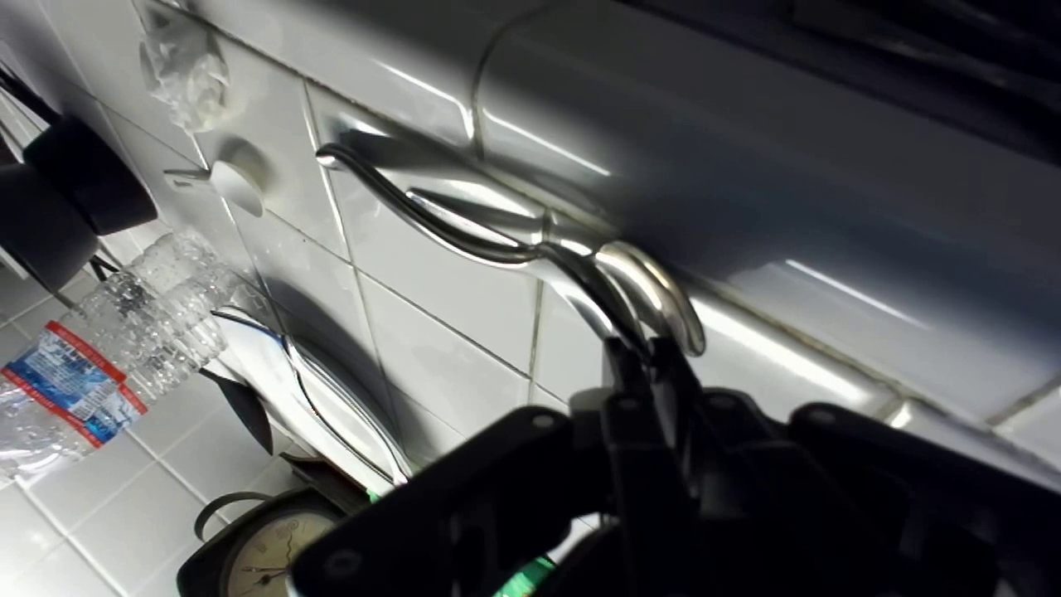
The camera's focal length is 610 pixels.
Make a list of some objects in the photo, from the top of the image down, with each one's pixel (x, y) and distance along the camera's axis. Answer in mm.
crumpled clear plastic: [181, 69]; 245 mm
white plastic hook: [231, 182]; 316 mm
clear plastic bottle: [151, 321]; 427 mm
black alarm clock: [254, 555]; 638 mm

